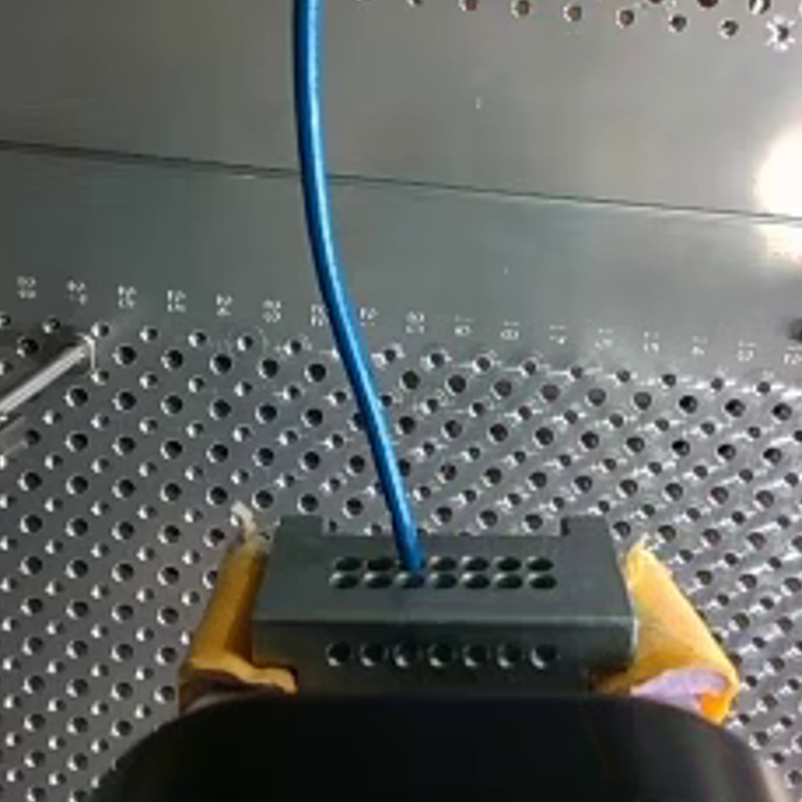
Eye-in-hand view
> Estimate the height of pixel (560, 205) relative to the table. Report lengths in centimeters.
0 centimeters
